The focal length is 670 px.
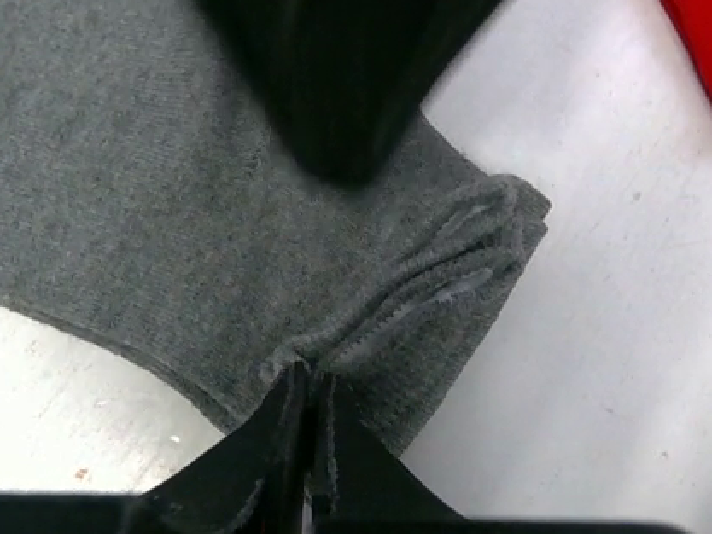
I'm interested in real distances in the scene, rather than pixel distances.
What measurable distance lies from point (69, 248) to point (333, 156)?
8.3 cm

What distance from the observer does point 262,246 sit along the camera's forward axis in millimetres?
162

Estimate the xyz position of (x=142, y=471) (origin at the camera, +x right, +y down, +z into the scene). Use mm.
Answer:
(-49, 47, 150)

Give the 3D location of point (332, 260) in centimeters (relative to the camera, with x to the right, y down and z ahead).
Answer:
(-0.6, -0.2, 16.1)

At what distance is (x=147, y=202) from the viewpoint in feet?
0.54

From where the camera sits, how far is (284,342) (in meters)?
0.15

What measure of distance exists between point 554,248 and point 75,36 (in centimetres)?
13.4

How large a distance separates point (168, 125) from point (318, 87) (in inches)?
3.14

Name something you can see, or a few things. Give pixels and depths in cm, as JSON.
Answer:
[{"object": "flat grey knitted sock", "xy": [57, 219], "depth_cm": 16.1}]

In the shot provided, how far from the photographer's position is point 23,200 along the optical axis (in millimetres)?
161

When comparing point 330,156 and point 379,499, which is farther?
point 330,156

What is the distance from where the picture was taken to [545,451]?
0.16 metres

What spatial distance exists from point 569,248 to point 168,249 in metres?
0.10

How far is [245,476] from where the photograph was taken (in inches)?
3.36

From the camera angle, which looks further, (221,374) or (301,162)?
(221,374)

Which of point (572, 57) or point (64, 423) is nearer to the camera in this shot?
point (64, 423)

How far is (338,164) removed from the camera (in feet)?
0.36

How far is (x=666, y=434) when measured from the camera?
16.1 centimetres
